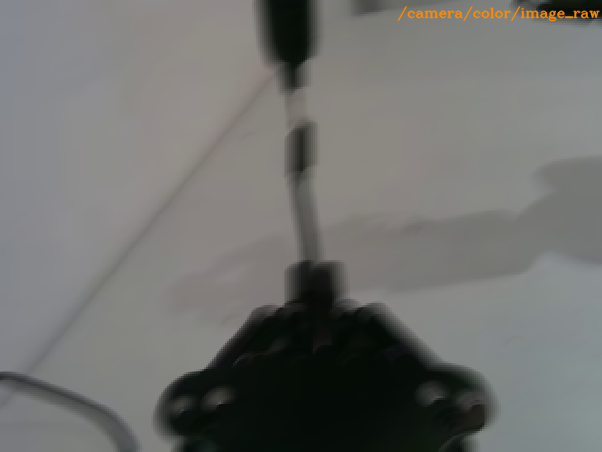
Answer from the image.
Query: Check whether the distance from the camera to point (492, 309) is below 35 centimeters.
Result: Yes.
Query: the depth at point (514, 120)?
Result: 38 centimeters.
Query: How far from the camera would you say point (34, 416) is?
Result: 33 centimeters.
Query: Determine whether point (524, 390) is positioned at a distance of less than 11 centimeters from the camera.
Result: No.
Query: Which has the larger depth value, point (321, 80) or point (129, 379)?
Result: Point (321, 80).
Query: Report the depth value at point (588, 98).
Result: 38 centimeters.
